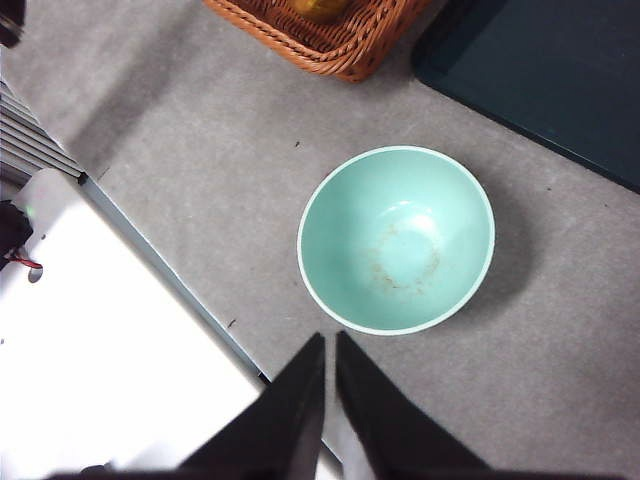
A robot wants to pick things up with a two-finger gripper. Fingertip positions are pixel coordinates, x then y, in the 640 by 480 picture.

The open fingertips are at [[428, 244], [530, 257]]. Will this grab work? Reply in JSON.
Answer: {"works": true}

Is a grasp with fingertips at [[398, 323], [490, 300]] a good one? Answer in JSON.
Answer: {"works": false, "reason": "finger_hits_object"}

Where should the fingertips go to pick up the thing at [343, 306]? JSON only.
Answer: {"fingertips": [[311, 307], [364, 271]]}

